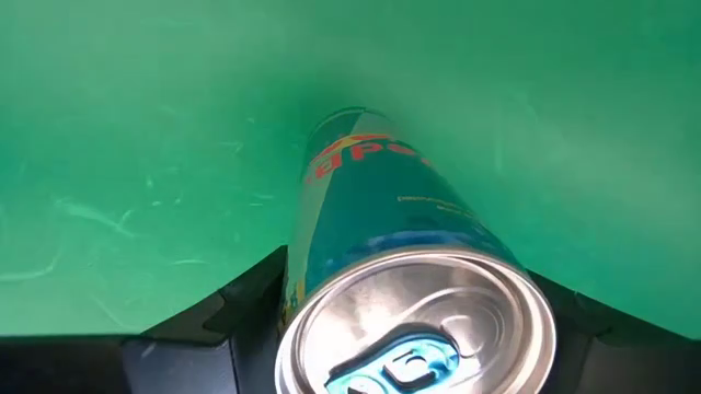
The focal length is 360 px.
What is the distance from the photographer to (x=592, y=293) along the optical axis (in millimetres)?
252

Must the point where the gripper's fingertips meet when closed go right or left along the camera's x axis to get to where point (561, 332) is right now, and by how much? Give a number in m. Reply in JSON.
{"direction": "right", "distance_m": 0.027}

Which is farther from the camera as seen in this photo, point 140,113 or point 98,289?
point 98,289

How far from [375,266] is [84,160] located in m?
0.189

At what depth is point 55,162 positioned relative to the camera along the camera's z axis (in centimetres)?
18.3

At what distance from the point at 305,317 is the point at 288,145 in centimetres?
13.8

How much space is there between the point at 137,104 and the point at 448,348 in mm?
185

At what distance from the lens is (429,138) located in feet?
0.667

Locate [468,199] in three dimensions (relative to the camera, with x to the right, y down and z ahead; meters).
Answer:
(0.070, 0.000, 0.217)

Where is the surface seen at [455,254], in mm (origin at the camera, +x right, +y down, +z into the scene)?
(20, 11, 69)

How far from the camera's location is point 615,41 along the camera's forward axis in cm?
19.8

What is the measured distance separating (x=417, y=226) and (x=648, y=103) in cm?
22.4

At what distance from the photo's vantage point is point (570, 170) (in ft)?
0.720

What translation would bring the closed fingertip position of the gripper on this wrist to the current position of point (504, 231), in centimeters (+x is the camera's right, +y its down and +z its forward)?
(8.7, 0.1, 11.8)

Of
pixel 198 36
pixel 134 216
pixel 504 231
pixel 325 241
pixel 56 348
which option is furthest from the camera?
pixel 504 231

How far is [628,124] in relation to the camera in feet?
0.704

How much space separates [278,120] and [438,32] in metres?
0.097

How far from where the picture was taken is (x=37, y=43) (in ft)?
0.547

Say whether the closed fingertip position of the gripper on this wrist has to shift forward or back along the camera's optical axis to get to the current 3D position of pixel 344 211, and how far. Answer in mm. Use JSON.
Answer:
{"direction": "back", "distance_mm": 23}

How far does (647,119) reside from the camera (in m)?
0.215

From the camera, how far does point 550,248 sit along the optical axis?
0.235 m

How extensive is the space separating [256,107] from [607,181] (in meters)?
0.220

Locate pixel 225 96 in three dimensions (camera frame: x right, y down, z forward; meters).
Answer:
(-0.067, -0.054, 0.184)

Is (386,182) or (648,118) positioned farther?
(648,118)

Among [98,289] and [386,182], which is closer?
[386,182]

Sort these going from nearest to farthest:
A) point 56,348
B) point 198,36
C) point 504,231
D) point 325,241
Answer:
point 56,348, point 325,241, point 198,36, point 504,231

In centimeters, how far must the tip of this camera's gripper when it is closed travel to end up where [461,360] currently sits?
3.8
